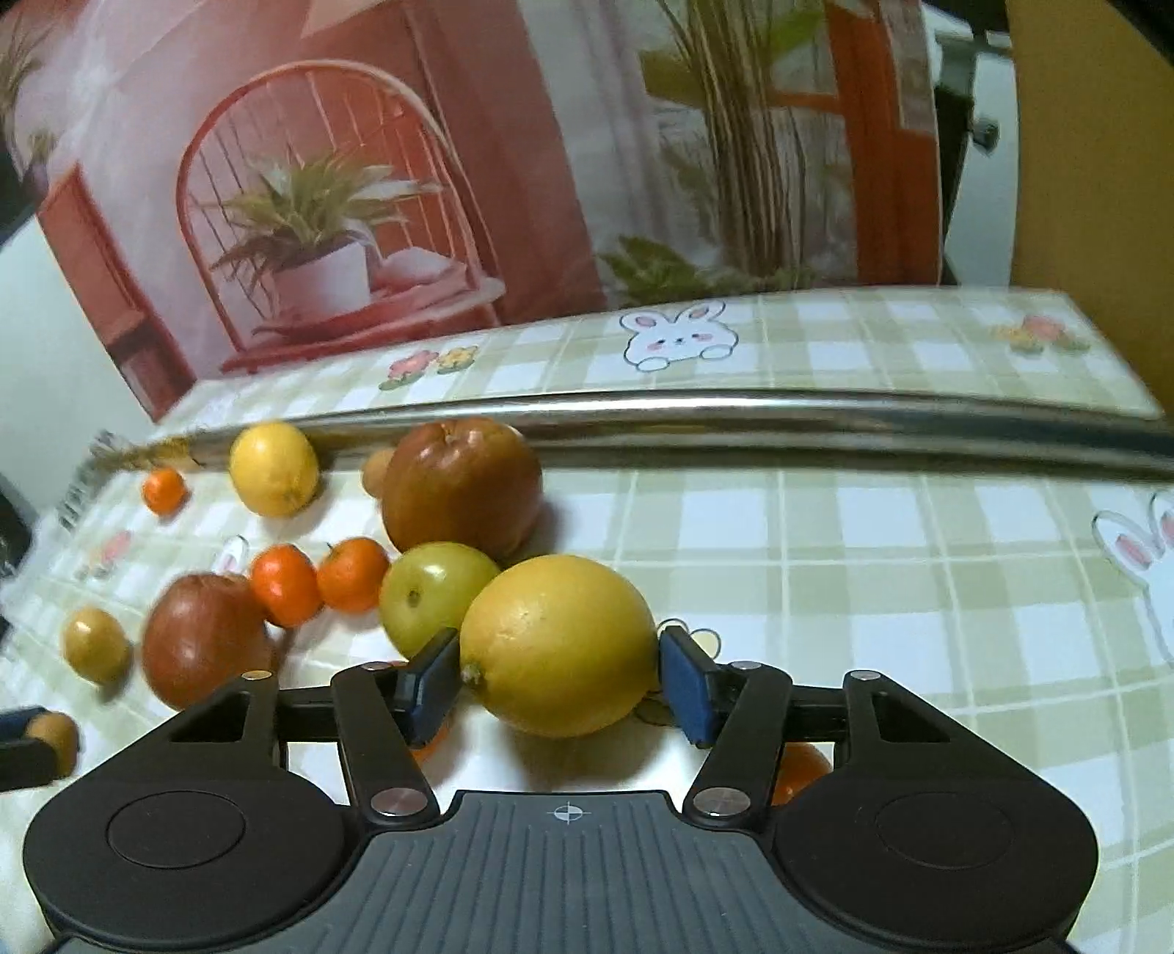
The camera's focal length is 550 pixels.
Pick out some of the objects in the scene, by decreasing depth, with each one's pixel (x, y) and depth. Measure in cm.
1. small orange fruit: [164, 490]; 34.0 cm
2. yellow round fruit: [274, 470]; 27.1 cm
3. small orange fruit: [349, 579]; 22.0 cm
4. small orange fruit: [282, 578]; 21.9 cm
5. reddish brown apple: [475, 483]; 20.3 cm
6. metal rod: [974, 431]; 18.3 cm
7. reddish brown apple: [206, 630]; 17.9 cm
8. yellow round fruit: [554, 646]; 12.4 cm

